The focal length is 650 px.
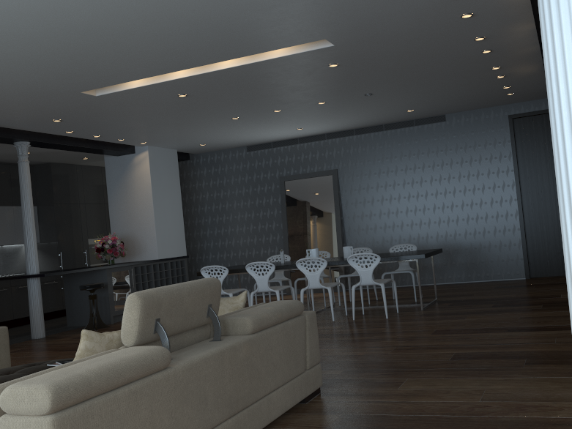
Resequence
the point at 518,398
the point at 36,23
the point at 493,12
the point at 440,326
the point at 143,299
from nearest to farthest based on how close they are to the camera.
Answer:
the point at 143,299, the point at 518,398, the point at 36,23, the point at 493,12, the point at 440,326

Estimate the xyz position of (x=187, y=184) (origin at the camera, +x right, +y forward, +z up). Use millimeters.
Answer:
(-2039, 13607, 618)

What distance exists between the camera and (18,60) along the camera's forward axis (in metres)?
6.09

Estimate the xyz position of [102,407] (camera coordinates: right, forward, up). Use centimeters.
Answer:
(-72, 257, -75)

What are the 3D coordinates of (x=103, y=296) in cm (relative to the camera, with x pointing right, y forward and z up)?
(-292, 1056, -131)

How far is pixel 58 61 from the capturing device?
20.4 feet

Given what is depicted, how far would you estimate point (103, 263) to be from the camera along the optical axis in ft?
45.3

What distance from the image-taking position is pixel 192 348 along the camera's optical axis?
11.5ft

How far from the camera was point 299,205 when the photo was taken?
12504 mm

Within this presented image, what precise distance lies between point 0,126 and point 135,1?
4.92 m

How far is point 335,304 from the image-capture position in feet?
33.1

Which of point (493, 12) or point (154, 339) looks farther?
point (493, 12)

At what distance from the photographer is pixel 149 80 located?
7433mm

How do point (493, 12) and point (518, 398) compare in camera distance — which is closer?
point (518, 398)

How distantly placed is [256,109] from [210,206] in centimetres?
435

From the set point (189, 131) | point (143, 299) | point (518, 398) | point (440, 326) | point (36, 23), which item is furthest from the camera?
point (189, 131)

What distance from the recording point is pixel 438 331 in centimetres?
663

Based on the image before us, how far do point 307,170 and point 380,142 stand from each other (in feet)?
5.04

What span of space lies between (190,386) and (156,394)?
10.5 inches

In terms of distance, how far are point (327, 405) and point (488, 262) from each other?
761cm

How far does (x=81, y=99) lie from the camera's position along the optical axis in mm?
7829

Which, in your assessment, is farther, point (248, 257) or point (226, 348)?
point (248, 257)

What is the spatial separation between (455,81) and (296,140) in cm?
439
